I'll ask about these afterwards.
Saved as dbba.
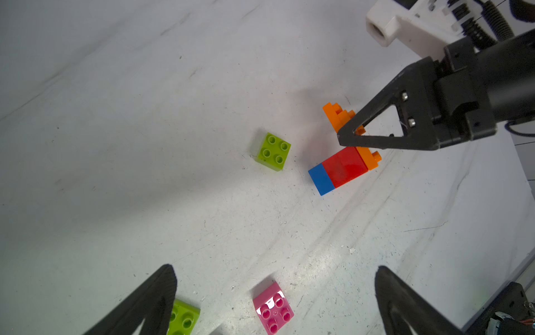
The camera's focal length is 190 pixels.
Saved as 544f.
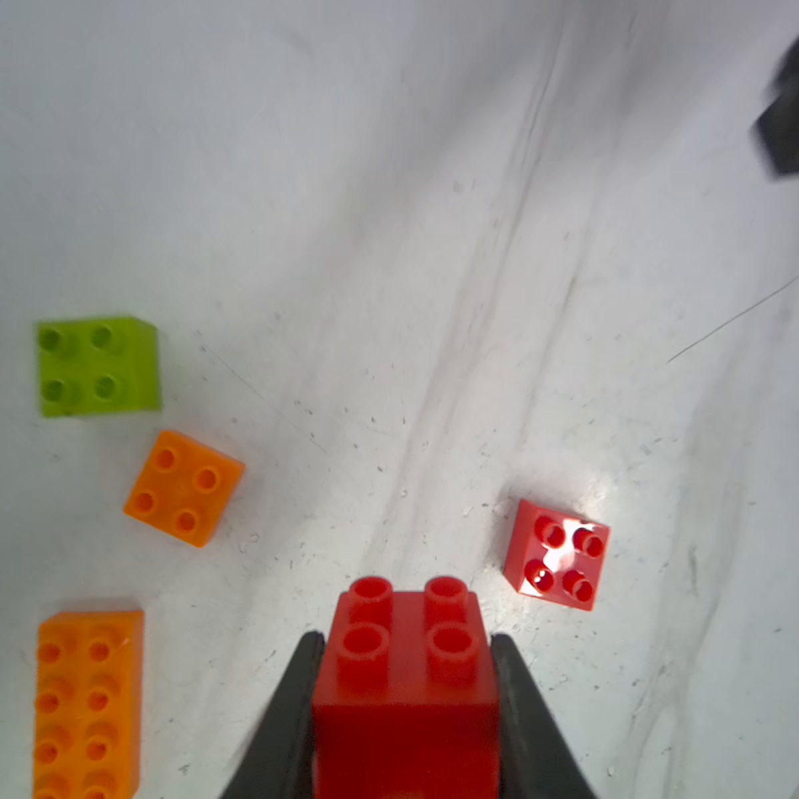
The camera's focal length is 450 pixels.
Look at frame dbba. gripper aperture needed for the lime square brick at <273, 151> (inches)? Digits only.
1.2

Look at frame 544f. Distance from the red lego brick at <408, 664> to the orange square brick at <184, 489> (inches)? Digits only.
4.6

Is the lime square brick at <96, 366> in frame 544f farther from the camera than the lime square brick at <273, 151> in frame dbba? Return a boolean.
False

